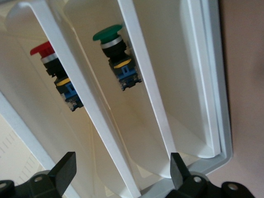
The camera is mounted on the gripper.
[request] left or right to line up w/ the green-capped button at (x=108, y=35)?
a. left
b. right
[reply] a
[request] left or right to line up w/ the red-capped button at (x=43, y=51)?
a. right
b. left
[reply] b
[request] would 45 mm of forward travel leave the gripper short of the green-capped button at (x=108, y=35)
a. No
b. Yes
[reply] a
